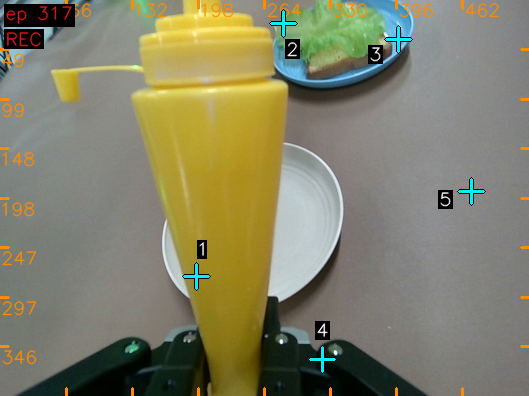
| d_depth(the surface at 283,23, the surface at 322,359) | 15.0 inches |
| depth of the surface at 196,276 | 3.9 inches |
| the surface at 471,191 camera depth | 11.9 inches |
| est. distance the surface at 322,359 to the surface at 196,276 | 2.0 inches |
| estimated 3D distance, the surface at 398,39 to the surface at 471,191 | 9.5 inches |
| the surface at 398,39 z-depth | 16.8 inches |
